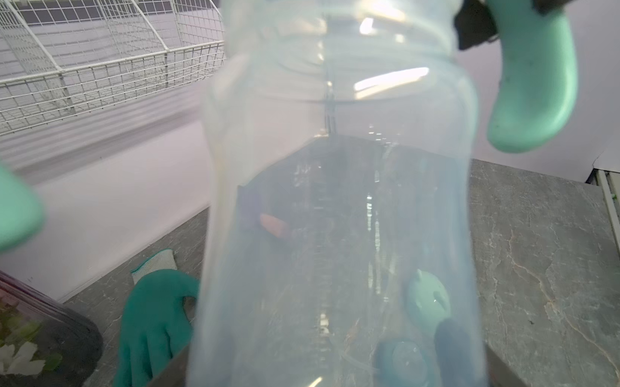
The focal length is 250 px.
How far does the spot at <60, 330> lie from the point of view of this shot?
The camera is separated from the spot at <60, 330> by 31.3 cm.
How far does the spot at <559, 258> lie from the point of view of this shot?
The camera is separated from the spot at <559, 258> by 36.9 cm.
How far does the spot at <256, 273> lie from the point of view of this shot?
The camera is separated from the spot at <256, 273> by 8.5 cm.
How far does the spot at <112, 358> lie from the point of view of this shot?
The camera is separated from the spot at <112, 358> by 35.3 cm.
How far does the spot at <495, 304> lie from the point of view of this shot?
The camera is separated from the spot at <495, 304> by 33.1 cm.
